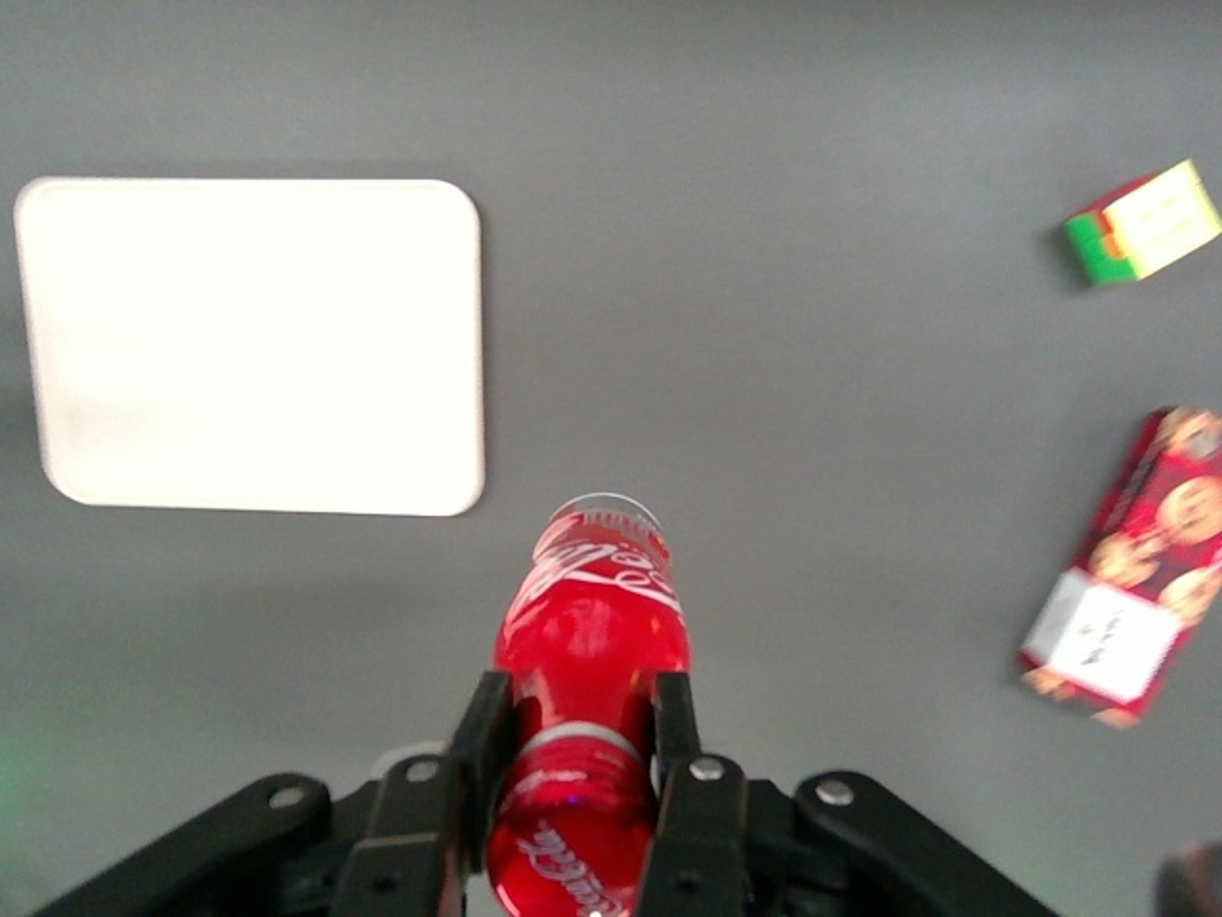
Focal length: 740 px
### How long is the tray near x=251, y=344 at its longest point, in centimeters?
About 38.6cm.

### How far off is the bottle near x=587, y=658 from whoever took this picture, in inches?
Maybe 6.4in.

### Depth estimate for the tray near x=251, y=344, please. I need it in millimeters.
Approximately 601mm.

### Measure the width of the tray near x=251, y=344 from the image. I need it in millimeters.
Maybe 269mm.

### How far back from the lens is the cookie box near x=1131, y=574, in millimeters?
Estimated at 556mm.

